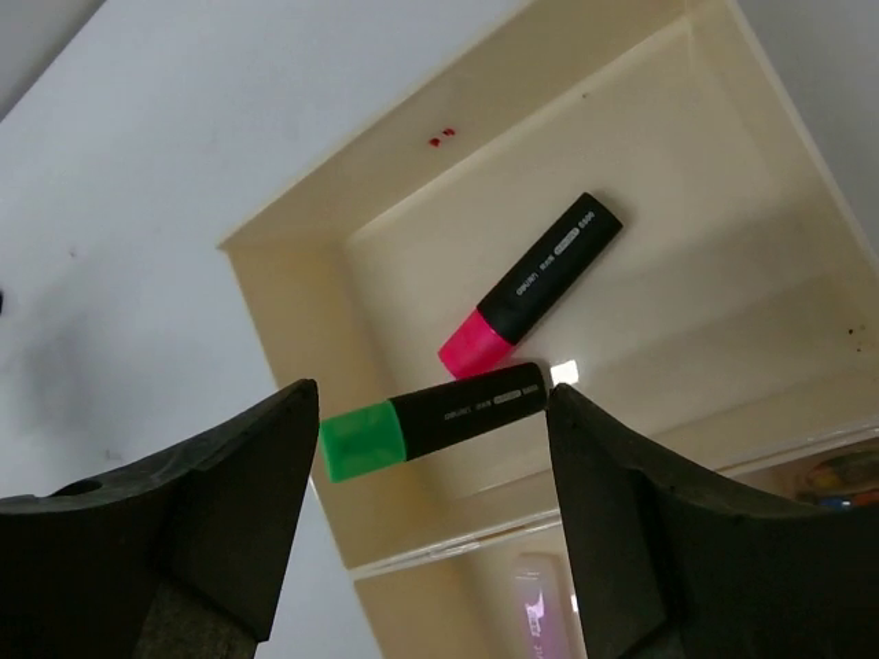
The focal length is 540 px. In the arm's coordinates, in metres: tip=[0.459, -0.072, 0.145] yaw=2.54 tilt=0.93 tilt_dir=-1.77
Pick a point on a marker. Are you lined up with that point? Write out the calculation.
Marker: at (401, 429)
Going straight down, the gripper lands at: (559, 357)
Offset right in the image: about -0.044 m
Offset up in the image: about -0.026 m
Image right, in the arm's axes = (cos(yaw), sin(yaw)) = (cos(2.54), sin(2.54)) = (-0.824, 0.566)
Image up, in the arm's axes = (-sin(yaw), cos(yaw)) = (-0.566, -0.824)
Move = offset right * image right + offset up * image up = -0.044 * (-0.824, 0.566) + (-0.026) * (-0.566, -0.824) = (0.051, -0.003) m
Target = tip + move = (0.459, -0.072) + (0.051, -0.003) = (0.510, -0.075) m
Length of the move = sqrt(0.051^2 + (-0.003)^2) = 0.051 m
Lined up (within 0.02 m)? 0.051 >= 0.02, so no
